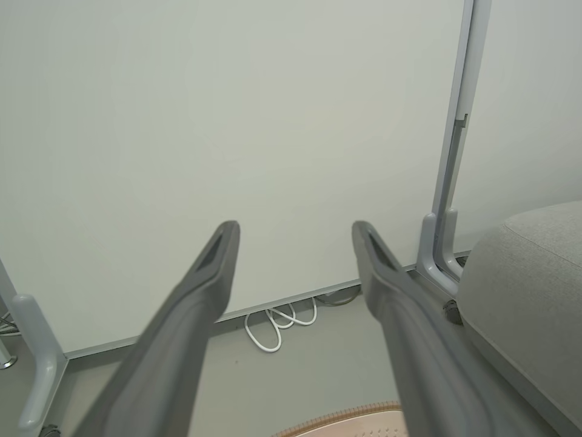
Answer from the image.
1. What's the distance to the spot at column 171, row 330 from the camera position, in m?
0.067 metres
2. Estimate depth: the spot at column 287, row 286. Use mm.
751 millimetres
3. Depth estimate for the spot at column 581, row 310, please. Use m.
0.391 metres
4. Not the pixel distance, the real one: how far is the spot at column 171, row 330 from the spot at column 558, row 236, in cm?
61.7 centimetres
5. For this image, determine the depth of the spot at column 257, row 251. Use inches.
26.9 inches
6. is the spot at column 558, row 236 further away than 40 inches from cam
no
